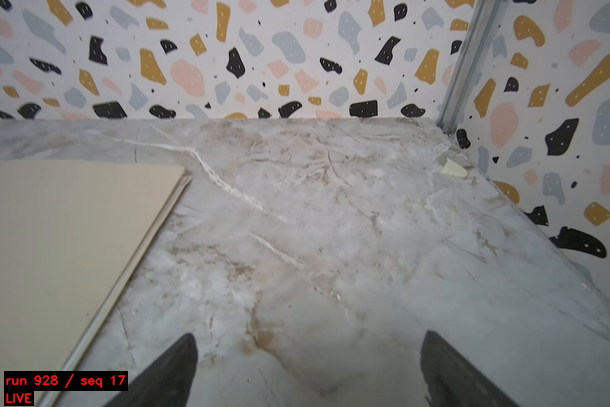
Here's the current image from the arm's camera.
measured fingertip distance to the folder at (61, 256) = 10.1 inches
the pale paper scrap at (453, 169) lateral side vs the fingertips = right
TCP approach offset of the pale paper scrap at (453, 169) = 10.0 inches
